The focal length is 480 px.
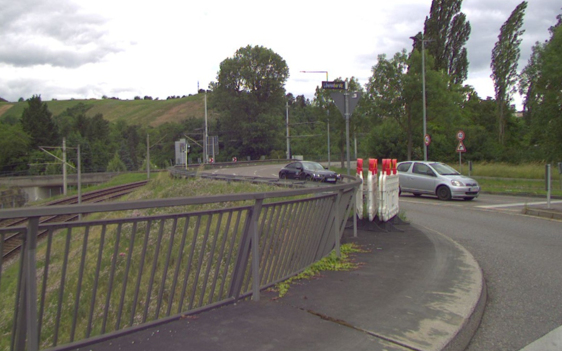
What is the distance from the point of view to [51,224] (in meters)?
35.0

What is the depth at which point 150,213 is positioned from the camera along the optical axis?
17812 mm

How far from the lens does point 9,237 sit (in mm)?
31186

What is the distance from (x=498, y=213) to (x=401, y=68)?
98.6ft

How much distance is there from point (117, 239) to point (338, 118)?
1287 inches

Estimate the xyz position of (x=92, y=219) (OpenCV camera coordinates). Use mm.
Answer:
(-12533, 2863, 30470)

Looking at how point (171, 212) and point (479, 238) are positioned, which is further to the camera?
point (171, 212)

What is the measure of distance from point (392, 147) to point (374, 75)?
18414 millimetres

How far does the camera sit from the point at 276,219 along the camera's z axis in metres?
11.0

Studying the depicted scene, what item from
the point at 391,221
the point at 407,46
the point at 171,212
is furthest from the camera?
the point at 407,46

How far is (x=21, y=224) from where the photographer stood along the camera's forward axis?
3475cm

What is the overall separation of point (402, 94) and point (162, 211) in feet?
87.0

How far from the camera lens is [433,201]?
17822 mm

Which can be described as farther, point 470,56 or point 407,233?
point 470,56

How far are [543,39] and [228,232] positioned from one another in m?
26.9

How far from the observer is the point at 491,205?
16311 millimetres

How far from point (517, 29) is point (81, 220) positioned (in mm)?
50658

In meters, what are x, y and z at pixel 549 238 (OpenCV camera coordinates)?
(4.91, 1.11, 9.87)

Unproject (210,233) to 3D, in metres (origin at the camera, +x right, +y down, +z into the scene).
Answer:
(-1.91, 1.49, 12.69)

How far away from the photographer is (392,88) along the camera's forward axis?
38.1 meters

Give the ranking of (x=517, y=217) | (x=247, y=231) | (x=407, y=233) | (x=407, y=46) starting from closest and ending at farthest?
(x=407, y=233), (x=247, y=231), (x=517, y=217), (x=407, y=46)

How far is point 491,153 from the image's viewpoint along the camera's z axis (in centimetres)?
5247

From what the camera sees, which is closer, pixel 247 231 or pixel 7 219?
pixel 247 231
